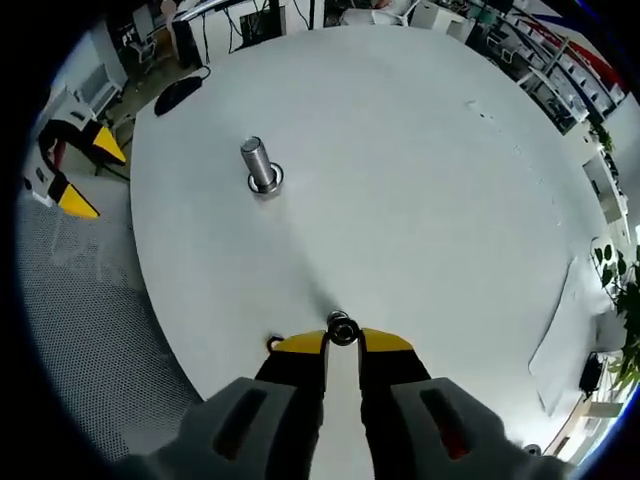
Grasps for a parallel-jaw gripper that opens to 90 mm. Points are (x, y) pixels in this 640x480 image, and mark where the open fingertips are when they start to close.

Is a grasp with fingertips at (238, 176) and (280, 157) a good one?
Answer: Yes

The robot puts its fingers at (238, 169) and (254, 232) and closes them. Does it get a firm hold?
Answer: No

